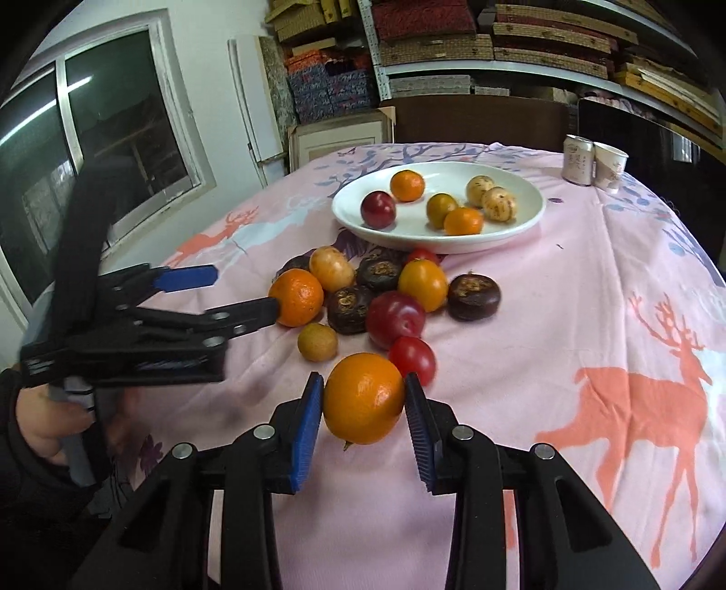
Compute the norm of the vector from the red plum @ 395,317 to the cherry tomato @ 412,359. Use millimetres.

30 mm

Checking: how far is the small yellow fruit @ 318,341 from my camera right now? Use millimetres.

180 mm

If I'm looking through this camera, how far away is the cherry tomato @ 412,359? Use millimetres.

150 mm

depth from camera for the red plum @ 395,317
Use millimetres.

169 mm

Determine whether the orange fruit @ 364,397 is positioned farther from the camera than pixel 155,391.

nope

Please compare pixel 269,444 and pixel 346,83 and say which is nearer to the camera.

pixel 269,444

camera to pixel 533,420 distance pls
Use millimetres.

126 mm

